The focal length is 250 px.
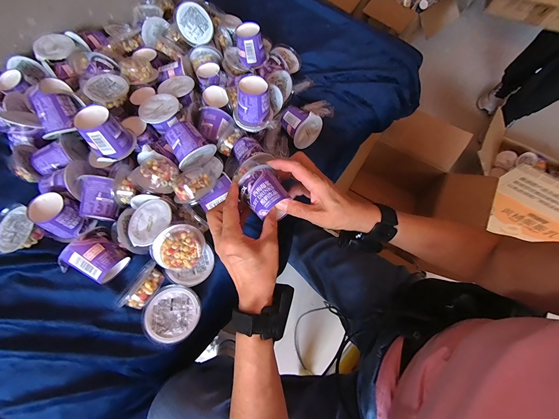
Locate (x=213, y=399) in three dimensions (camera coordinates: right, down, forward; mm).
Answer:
(-80, 230, 297)

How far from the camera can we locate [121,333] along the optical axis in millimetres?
333

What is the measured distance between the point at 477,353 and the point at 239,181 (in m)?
0.329

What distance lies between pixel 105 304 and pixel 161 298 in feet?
0.270

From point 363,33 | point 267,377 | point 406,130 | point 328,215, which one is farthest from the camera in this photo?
point 406,130

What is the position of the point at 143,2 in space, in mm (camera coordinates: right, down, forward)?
(-322, -492, 584)

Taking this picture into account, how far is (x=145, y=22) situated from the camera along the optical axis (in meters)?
0.503

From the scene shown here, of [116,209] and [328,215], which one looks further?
[116,209]

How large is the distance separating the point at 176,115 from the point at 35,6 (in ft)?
1.176

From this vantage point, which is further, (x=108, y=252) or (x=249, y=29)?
(x=249, y=29)

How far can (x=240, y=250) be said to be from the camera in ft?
0.939

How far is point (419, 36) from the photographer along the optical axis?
1435mm

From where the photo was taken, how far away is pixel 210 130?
1.423 feet

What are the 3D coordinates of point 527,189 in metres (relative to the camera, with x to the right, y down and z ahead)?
(0.789, -0.065, 0.782)

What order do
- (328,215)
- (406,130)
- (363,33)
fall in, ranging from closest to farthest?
(328,215)
(363,33)
(406,130)

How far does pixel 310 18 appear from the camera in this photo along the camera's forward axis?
68.4 centimetres

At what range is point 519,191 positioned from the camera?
2.643ft

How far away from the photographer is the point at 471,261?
34.2 centimetres

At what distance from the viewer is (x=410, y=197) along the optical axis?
1.024 metres

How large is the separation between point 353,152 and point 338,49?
298mm

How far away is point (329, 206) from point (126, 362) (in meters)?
0.338

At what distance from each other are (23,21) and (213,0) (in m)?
0.463

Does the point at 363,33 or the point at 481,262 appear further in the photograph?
the point at 363,33
